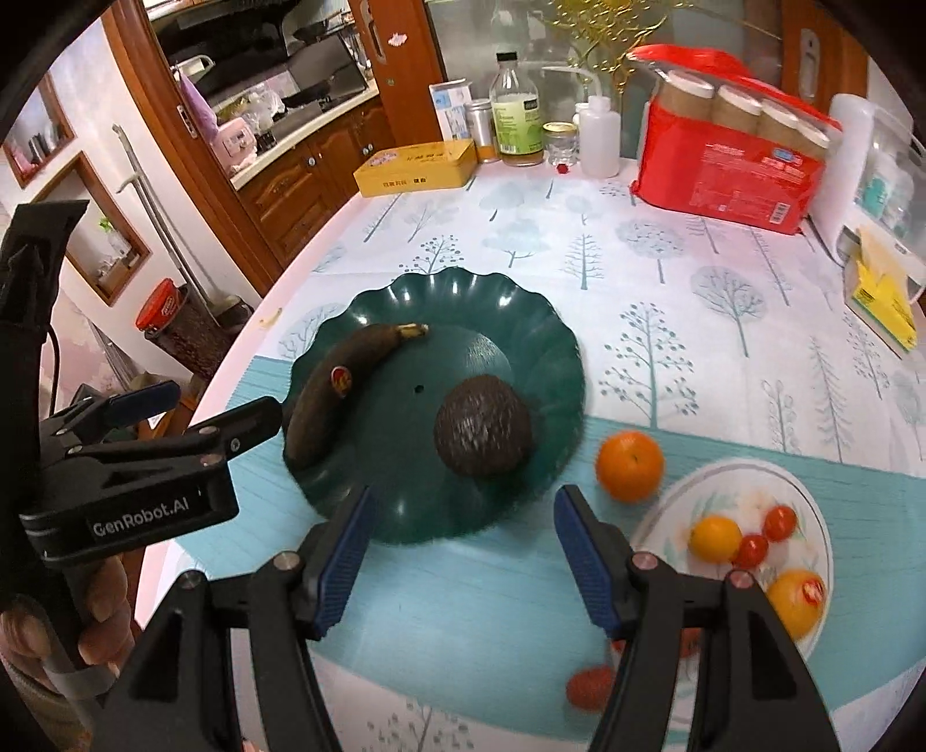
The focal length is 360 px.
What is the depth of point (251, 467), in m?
0.278
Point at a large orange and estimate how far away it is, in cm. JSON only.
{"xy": [628, 465], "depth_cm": 19.0}
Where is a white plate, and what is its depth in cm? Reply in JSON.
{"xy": [738, 489], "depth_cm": 19.4}
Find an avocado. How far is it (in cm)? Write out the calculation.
Location: (484, 434)
Opposite edges: (471, 377), (491, 474)
Span in the image = √((491 - 471)² + (474 - 377)²) = 99 px
Actual span ≈ 5.9 cm
Depth = focal length · actual span / span in the image = 360 · 5.9 / 99 = 21.5 cm
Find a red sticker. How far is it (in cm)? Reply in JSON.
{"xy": [342, 379], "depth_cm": 26.8}
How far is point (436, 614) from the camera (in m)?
0.197
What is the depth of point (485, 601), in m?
0.196
